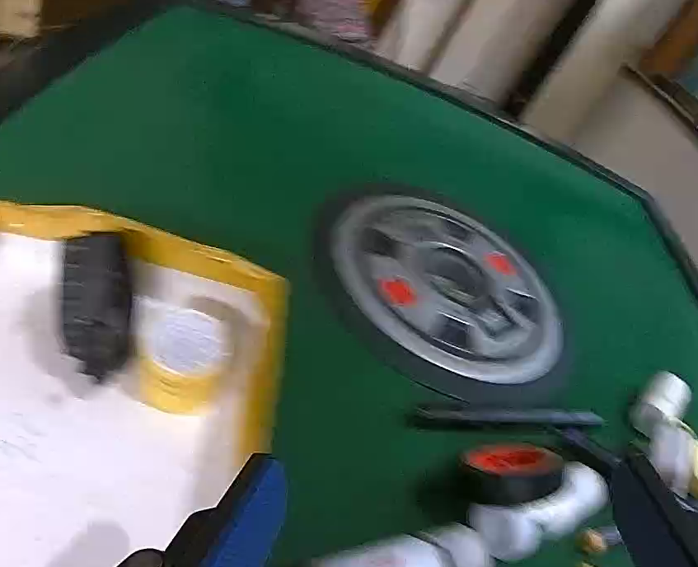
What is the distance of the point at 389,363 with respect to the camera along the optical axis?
300mm

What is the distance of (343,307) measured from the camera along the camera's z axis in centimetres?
32.1

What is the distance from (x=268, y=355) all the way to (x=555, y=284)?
313 millimetres

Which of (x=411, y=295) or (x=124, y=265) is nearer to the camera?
(x=124, y=265)

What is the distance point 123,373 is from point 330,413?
110 mm

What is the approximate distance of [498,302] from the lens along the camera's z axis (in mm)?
384

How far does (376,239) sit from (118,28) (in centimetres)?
41.6

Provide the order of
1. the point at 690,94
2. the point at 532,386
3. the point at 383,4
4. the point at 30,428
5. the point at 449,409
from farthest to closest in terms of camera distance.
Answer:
the point at 383,4 → the point at 690,94 → the point at 532,386 → the point at 449,409 → the point at 30,428

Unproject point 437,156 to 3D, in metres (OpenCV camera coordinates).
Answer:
(0.092, -0.138, 0.531)

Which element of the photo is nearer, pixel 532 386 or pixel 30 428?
pixel 30 428

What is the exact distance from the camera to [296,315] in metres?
0.302

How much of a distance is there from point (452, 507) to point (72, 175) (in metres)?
0.324

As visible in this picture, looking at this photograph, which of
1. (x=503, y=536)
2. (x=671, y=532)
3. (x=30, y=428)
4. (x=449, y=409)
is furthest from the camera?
(x=449, y=409)

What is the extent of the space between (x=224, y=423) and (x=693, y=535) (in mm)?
203

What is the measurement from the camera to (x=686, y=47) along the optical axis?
1.612 meters

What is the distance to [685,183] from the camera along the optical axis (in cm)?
142.0

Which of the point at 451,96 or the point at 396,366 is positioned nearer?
the point at 396,366

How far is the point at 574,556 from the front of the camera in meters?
0.238

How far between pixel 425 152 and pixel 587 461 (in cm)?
36.2

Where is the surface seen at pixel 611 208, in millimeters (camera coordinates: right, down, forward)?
(372, -114, 653)

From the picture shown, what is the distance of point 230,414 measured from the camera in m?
0.231

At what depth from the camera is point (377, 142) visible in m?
0.502

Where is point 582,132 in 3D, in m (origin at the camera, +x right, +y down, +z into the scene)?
(1.028, -0.711, 2.052)
